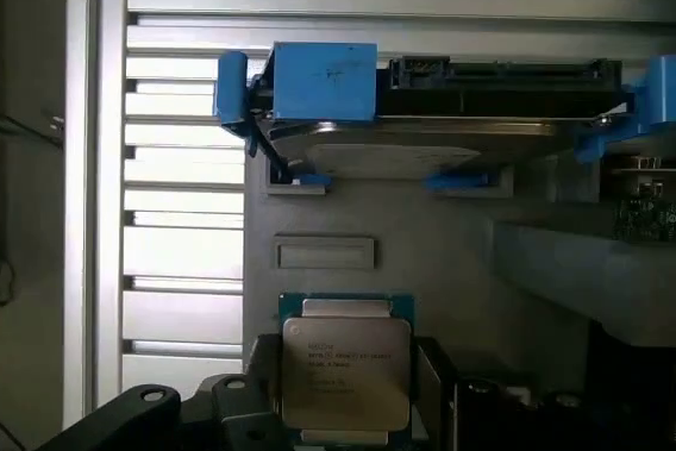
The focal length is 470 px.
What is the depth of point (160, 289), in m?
0.289
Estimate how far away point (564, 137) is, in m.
0.133
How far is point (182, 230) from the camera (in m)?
0.284
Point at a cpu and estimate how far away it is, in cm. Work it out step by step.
Pixel: (346, 371)
Opposite edges: (344, 442), (346, 296)
Apparent size = √((346 - 344)² + (442 - 296)²) = 146 px
Actual size ≈ 4.4 cm
Distance = focal length · actual size / apparent size = 470 · 4.4 / 146 = 14.2 cm
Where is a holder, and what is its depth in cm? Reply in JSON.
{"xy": [426, 248], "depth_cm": 27.0}
